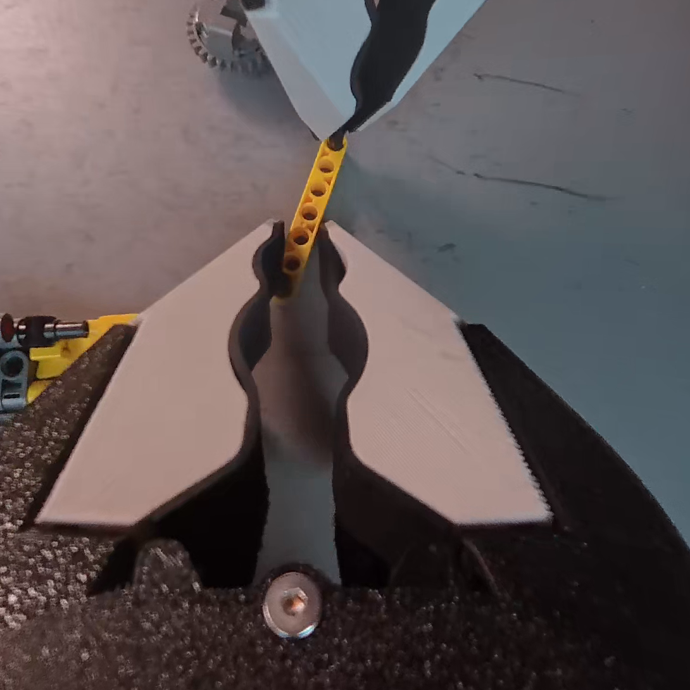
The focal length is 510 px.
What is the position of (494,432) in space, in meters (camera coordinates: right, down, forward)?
(0.022, 0.012, 0.080)

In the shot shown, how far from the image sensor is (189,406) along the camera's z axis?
80 millimetres

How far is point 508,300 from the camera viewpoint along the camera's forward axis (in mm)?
159

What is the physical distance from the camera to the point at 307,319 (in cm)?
15.1

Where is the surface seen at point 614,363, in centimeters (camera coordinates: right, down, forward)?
(8.0, 0.3, 16.1)

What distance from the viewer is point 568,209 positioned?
0.165m

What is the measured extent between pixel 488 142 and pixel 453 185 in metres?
0.020

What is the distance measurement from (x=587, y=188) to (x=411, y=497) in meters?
0.139

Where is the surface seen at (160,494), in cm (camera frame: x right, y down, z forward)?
(-2.4, 1.9, 6.8)

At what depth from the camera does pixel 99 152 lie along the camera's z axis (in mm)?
147

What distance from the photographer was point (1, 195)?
14.2 centimetres

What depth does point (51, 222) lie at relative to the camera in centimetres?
14.3

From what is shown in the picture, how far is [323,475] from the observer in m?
0.147

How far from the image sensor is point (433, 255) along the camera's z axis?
0.518 feet

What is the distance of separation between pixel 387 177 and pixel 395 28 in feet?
0.175
